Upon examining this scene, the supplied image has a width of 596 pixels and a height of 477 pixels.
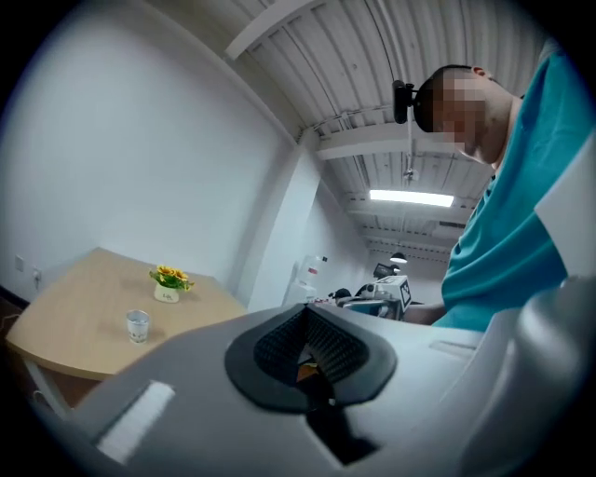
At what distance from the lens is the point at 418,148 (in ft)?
3.689

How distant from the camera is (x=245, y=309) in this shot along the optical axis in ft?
2.733

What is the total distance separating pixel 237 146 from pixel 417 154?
2389 millimetres

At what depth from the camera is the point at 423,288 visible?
3.960 m

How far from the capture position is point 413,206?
8.831ft

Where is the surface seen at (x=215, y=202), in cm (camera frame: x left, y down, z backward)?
(77.0, -31.6, -115.2)

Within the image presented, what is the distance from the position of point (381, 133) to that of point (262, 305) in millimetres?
2417

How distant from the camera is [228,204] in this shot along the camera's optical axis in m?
1.255

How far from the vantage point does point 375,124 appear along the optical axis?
1396mm

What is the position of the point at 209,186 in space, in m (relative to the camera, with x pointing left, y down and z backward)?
(0.800, -0.448, -1.087)

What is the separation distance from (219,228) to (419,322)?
1.460 metres

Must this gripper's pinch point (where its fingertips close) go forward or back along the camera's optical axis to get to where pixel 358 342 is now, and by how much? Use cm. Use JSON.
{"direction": "back", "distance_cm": 5.3}

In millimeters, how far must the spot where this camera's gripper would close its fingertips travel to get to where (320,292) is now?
3304

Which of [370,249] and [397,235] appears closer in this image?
[397,235]

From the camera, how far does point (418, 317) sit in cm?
24.8

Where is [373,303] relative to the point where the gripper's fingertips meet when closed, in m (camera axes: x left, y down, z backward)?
(-0.130, 0.071, -0.122)

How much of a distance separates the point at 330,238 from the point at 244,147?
2.409m

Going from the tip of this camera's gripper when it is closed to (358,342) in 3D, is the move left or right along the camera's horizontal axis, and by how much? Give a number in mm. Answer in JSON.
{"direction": "right", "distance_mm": 21}

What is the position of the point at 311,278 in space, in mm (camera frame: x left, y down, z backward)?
(-163, 584, -1950)

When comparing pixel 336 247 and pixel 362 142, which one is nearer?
pixel 362 142

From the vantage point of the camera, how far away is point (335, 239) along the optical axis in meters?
3.325

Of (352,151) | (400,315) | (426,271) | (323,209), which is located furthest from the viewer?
(426,271)

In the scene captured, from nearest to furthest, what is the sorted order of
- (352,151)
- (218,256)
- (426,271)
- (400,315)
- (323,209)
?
(400,315)
(218,256)
(352,151)
(323,209)
(426,271)

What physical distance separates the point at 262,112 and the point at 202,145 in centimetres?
83.7

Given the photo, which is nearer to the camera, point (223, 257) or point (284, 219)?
point (223, 257)

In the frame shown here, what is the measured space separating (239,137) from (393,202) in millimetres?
3345

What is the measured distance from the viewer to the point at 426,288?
3.906 m
